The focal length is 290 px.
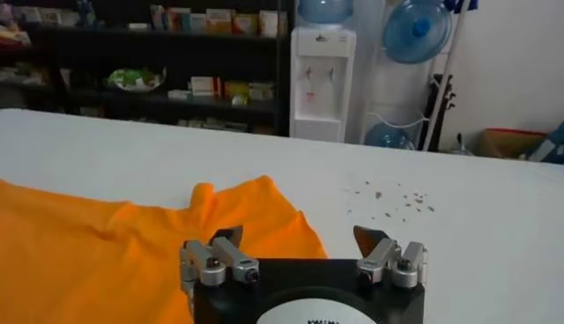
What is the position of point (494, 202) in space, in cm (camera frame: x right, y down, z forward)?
(29.1, 5.1, 40.2)

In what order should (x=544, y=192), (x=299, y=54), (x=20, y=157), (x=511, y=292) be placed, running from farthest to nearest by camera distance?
(x=299, y=54), (x=20, y=157), (x=544, y=192), (x=511, y=292)

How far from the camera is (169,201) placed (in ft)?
1.31

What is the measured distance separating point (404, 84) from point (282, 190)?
149.2cm

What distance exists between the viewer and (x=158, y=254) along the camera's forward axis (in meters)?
0.32

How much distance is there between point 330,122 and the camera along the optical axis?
1487mm

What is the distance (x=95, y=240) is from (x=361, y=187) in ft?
1.15

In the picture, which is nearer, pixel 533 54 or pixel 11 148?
pixel 11 148

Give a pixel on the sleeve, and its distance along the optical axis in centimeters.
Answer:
(132, 246), 32.8 centimeters

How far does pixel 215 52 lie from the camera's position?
175.9cm

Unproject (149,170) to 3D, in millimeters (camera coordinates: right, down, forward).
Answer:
(-217, 8, 464)

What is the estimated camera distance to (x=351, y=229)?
357 millimetres

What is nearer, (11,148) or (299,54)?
(11,148)

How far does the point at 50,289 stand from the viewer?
10.98 inches

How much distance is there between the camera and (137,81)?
1689 millimetres

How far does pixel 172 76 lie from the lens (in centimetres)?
189.3

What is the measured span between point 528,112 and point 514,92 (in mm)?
148

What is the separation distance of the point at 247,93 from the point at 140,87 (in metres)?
0.62
